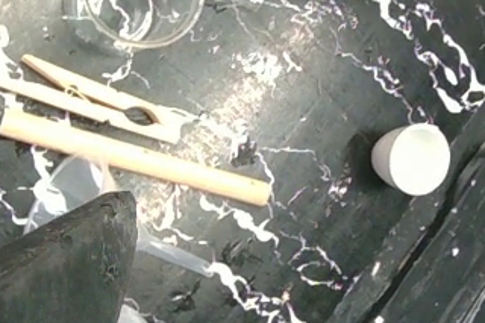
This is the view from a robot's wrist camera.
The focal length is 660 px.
Operator: If the camera rolled a half turn around its lens axis, which side of the image would the wooden clamps be on, left or right?
Robot: right
Operator: To slide the wooden clamps to the horizontal centre of the photo, which way should it move, right or left?
Robot: right
